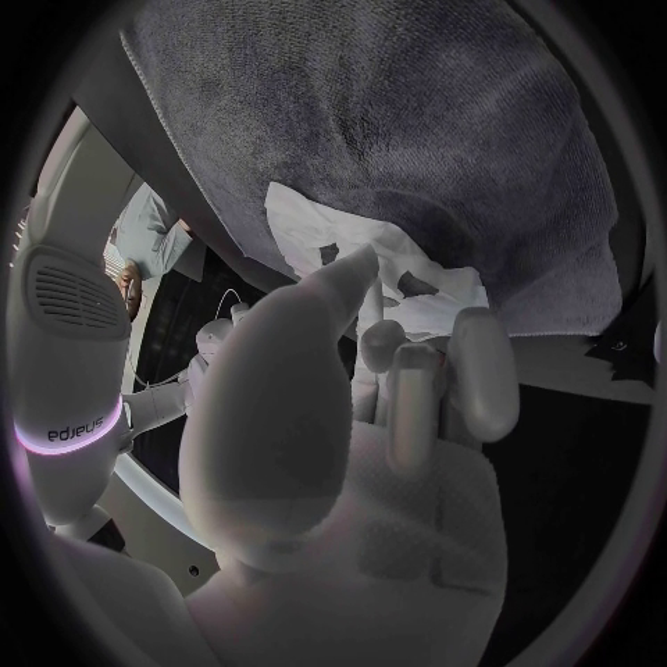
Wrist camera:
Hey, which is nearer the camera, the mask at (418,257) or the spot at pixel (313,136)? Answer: spot at pixel (313,136)
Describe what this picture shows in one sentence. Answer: A pale robot hand reaches towards a thin white sheet with holes in it, which lies against a greyish towel, with a robot arm and part of a person visible at the left.
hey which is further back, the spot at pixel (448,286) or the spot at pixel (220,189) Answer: spot at pixel (220,189)
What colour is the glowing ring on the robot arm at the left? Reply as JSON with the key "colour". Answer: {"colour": "purple"}
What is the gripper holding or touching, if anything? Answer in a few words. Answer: A thin white sheet with holes
